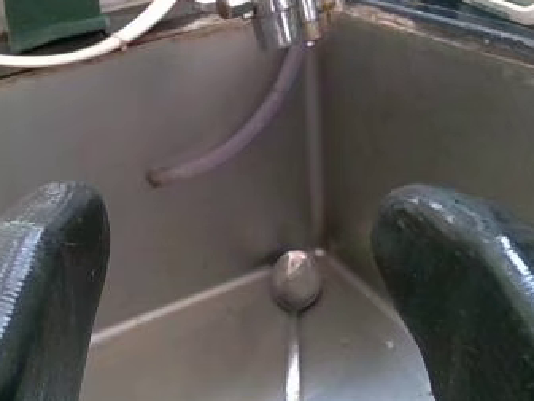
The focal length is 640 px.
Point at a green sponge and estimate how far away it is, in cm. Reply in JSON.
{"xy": [50, 8], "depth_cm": 42.1}
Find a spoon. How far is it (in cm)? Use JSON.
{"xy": [297, 277], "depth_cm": 49.0}
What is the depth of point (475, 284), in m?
0.075
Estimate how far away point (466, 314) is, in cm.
7.7
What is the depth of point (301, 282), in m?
0.488
